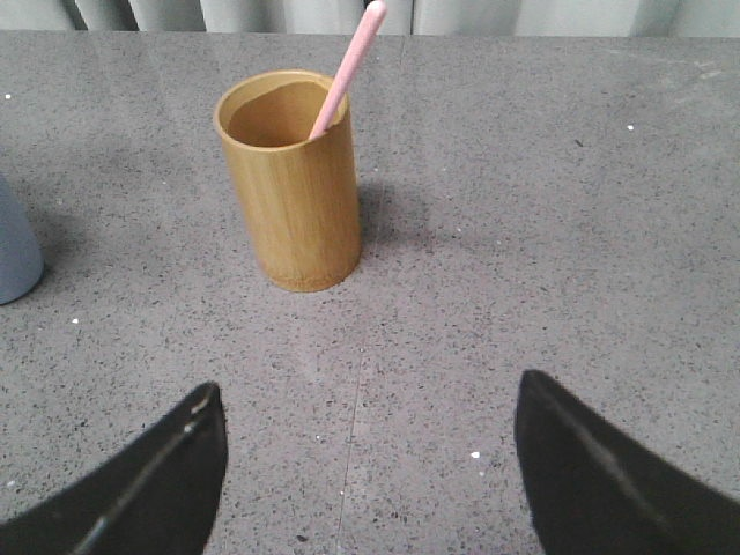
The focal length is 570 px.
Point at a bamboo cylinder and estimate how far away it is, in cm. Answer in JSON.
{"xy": [294, 182], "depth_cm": 32.5}
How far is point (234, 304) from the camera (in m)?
0.404
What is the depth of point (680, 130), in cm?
51.1
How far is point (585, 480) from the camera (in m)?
0.083
